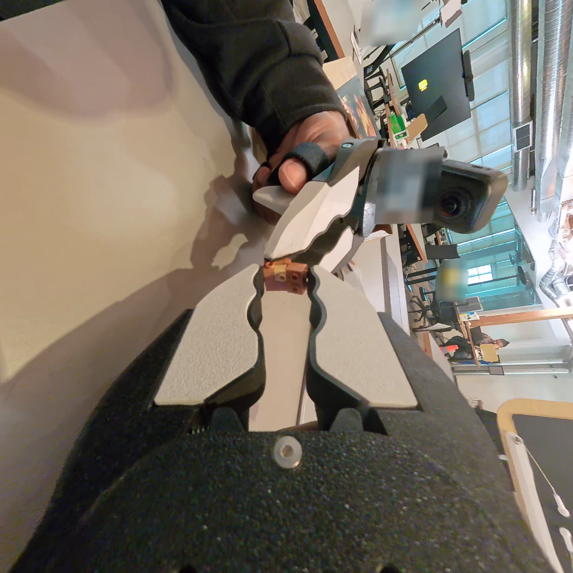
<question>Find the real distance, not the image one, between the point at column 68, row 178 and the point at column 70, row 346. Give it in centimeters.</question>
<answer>Around 9.0 cm, point to point.</answer>
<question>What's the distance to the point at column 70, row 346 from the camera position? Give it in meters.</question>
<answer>Estimated at 0.117 m.</answer>
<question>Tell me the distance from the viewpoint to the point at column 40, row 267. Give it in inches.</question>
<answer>It's roughly 4.5 in from the lens.</answer>
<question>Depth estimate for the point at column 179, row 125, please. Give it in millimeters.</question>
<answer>The point at column 179, row 125 sits about 200 mm away.</answer>
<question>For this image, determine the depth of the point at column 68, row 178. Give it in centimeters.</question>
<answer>I'd estimate 13.2 cm.</answer>
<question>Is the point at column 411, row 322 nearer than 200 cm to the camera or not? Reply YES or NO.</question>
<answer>NO</answer>
